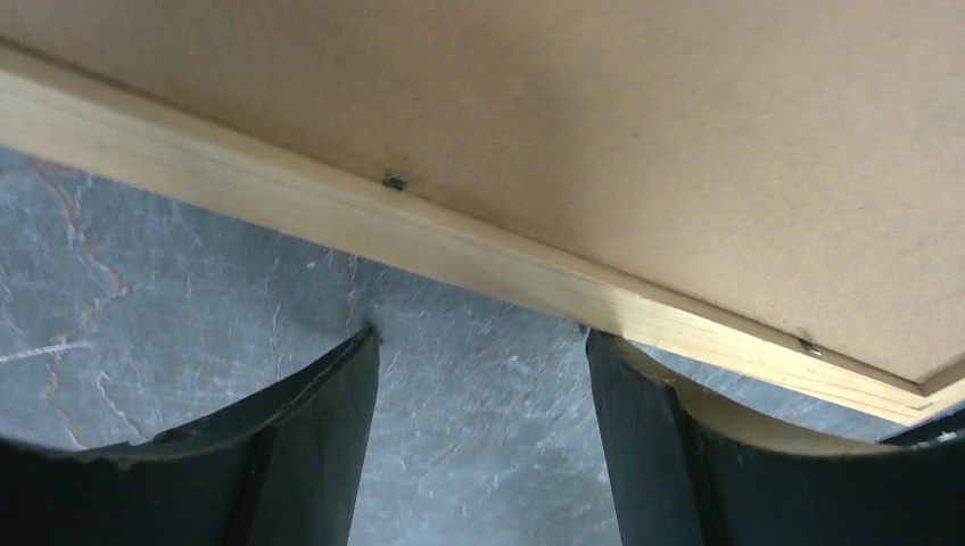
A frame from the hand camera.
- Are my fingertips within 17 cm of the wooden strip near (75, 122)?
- Yes.
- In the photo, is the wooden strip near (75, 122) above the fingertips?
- Yes.
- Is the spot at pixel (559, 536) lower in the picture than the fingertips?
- Yes.
